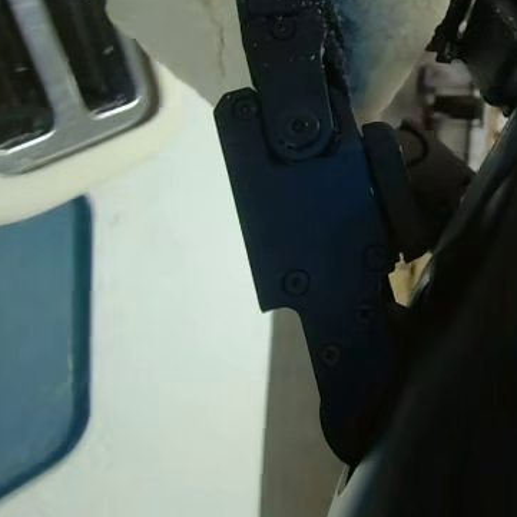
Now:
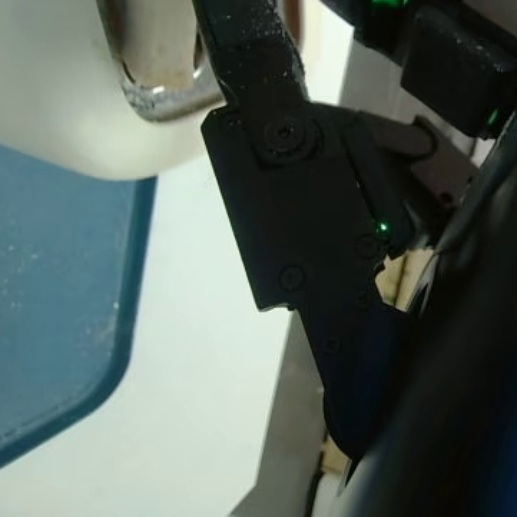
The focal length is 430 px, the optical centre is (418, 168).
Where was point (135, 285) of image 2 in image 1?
[85, 340]
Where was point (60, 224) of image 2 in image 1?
[2, 287]
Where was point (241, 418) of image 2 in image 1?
[229, 471]
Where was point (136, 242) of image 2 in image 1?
[81, 299]
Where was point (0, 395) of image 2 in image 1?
out of view
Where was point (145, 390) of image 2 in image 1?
[114, 444]
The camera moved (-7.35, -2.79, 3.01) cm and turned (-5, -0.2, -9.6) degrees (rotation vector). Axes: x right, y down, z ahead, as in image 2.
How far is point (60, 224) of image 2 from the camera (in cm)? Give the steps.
Same point in image 1: (2, 287)
Lens distortion: too large to triangulate
Depth by eye: about 27.4 cm
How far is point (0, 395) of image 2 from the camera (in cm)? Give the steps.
Same point in image 1: out of view, so can't triangulate
Depth by eye: about 26.7 cm
